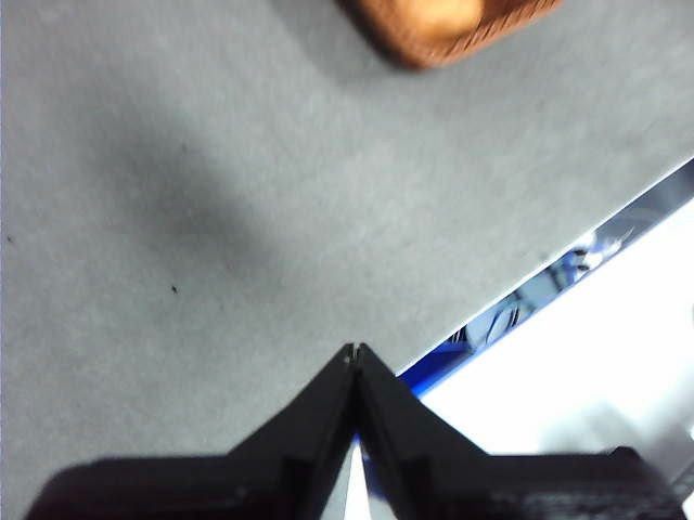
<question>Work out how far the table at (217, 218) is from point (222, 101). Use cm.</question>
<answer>10.9 centimeters</answer>
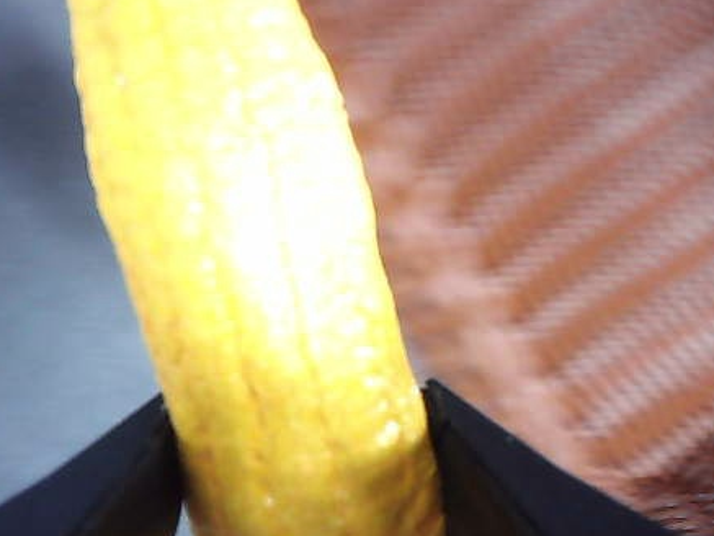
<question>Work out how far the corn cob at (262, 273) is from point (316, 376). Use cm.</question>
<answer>2.0 centimeters</answer>
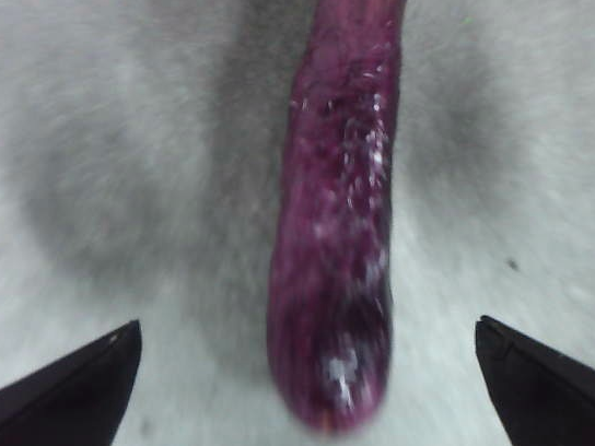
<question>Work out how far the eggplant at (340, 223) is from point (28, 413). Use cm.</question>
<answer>9.7 centimeters</answer>
